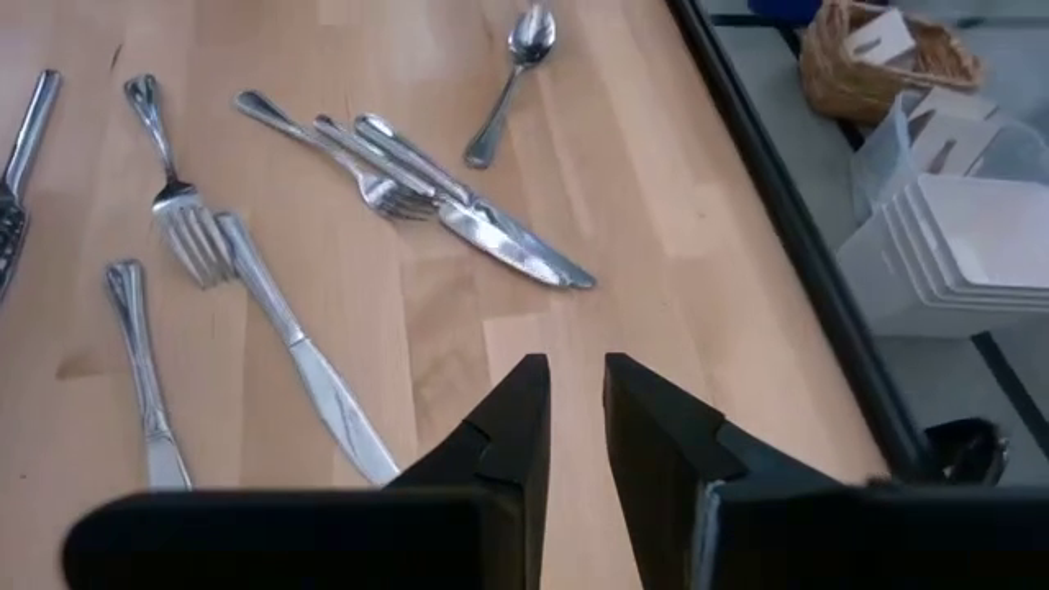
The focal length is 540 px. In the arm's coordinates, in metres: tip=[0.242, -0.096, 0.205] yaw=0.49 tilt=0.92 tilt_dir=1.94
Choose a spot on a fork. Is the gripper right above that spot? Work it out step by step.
Fork: at (184, 218)
Spot straight below the gripper: (482, 528)
Error right in the image ≈ -0.191 m
Error up in the image ≈ 0.165 m
Image right, in the arm's axes = (cos(yaw), sin(yaw)) = (cos(0.49), sin(0.49)) = (0.882, 0.471)
Image up, in the arm's axes = (-sin(yaw), cos(yaw)) = (-0.471, 0.882)
Move = error right × image right + error up × image up = -0.191 × (0.882, 0.471) + 0.165 × (-0.471, 0.882) = (-0.246, 0.056) m
New position = tip + move = (0.242, -0.096) + (-0.246, 0.056) = (-0.004, -0.040) m
Distance to move = √((-0.246)² + 0.056²) = 0.252 m
Lined up (within 0.02 m)? 0.252 ≥ 0.02, so no
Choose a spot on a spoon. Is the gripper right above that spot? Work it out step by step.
Spoon: at (533, 35)
Spot straight below the gripper: (482, 528)
Error right in the image ≈ 0.025 m
Error up in the image ≈ 0.385 m
Image right, in the arm's axes = (cos(yaw), sin(yaw)) = (cos(0.49), sin(0.49)) = (0.882, 0.471)
Image up, in the arm's axes = (-sin(yaw), cos(yaw)) = (-0.471, 0.882)
Move = error right × image right + error up × image up = 0.025 × (0.882, 0.471) + 0.385 × (-0.471, 0.882) = (-0.159, 0.351) m
New position = tip + move = (0.242, -0.096) + (-0.159, 0.351) = (0.083, 0.255) m
Distance to move = √((-0.159)² + 0.351²) = 0.385 m
Lined up (within 0.02 m)? 0.385 ≥ 0.02, so no
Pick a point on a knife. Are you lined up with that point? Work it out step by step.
Knife: at (467, 223)
Spot straight below the gripper: (482, 528)
Error right in the image ≈ -0.019 m
Error up in the image ≈ 0.192 m
Image right, in the arm's axes = (cos(yaw), sin(yaw)) = (cos(0.49), sin(0.49)) = (0.882, 0.471)
Image up, in the arm's axes = (-sin(yaw), cos(yaw)) = (-0.471, 0.882)
Move = error right × image right + error up × image up = -0.019 × (0.882, 0.471) + 0.192 × (-0.471, 0.882) = (-0.107, 0.160) m
New position = tip + move = (0.242, -0.096) + (-0.107, 0.160) = (0.135, 0.064) m
Distance to move = √((-0.107)² + 0.160²) = 0.192 m
Lined up (within 0.02 m)? 0.192 ≥ 0.02, so no
